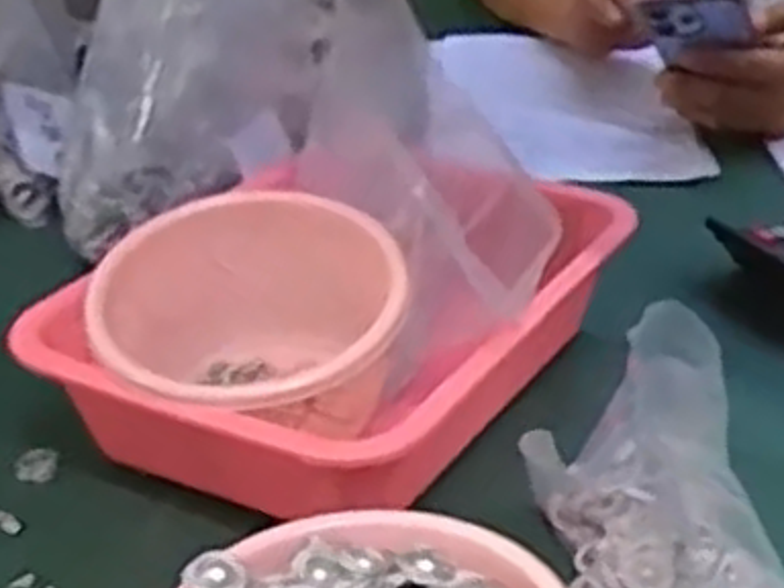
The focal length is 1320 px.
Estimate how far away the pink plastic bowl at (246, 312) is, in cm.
65.3
